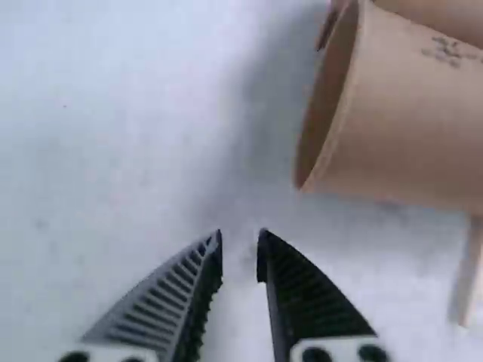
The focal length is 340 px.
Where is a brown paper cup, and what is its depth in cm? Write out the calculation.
Location: (393, 132)
Endpoints: (387, 200), (411, 22)
Span in the image = √((411 - 387)² + (200 - 22)²) = 180 px
Actual span ≈ 5.4 cm
Distance = focal length × actual span / span in the image = 340 × 5.4 / 180 = 10.2 cm
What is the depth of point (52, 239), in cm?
13.8
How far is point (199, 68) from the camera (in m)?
0.16
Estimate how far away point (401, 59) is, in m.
0.09
